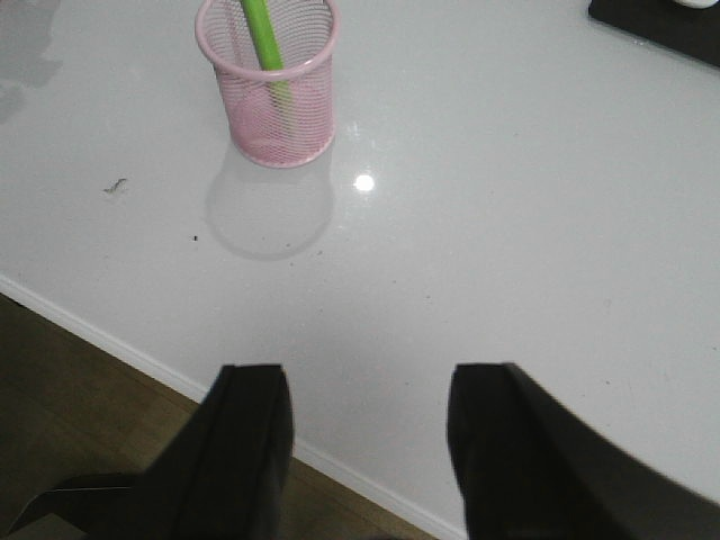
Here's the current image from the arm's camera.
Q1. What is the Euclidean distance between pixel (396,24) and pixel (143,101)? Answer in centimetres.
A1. 22.3 cm

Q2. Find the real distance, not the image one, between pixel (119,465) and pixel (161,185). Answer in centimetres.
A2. 83.2 cm

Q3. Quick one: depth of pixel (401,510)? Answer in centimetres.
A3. 32.0 cm

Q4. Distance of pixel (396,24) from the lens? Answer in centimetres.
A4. 48.6 cm

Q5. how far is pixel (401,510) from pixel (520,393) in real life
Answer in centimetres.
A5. 25.2 cm

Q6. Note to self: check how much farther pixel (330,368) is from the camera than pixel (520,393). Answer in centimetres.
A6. 25.4 cm

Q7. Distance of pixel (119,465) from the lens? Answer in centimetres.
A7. 104.7 cm

